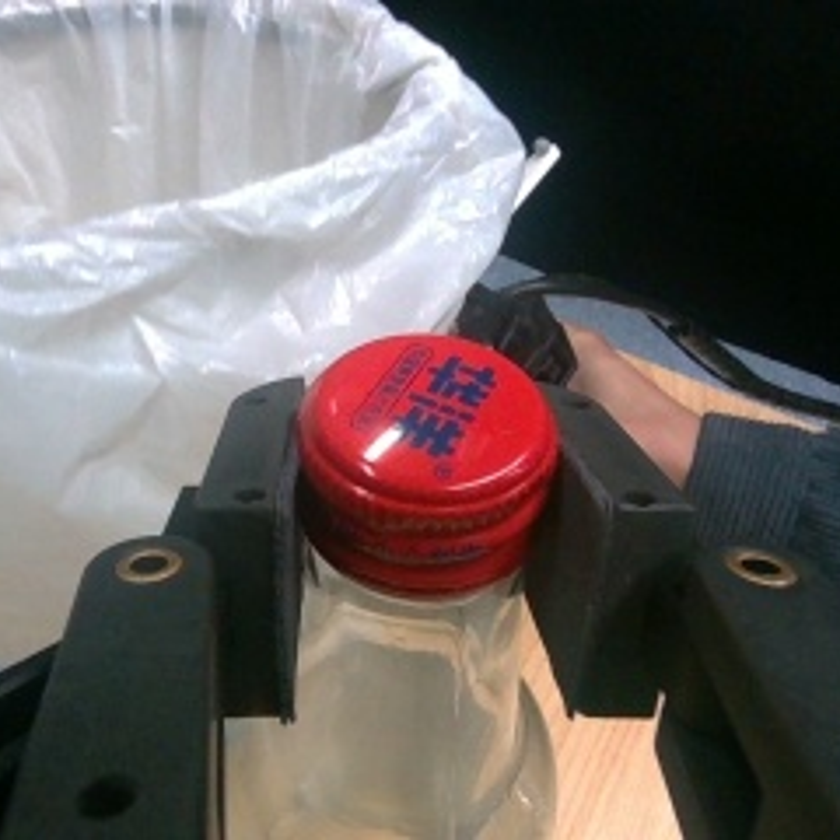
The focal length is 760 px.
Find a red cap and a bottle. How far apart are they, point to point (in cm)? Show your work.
Red cap: at (425, 414), depth ≈ 9.2 cm
Bottle: at (407, 757), depth ≈ 10.2 cm
Gap in the image plane ≈ 4.6 cm
Depth gap = 10.2 − 9.2 = 1.0 cm
Distance = √(gap in the image plane² + depth gap²) = √(4.6² + 1.0²) = 4.7 cm
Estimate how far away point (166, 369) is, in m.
0.155
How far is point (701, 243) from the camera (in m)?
1.225
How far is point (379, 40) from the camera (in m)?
0.234
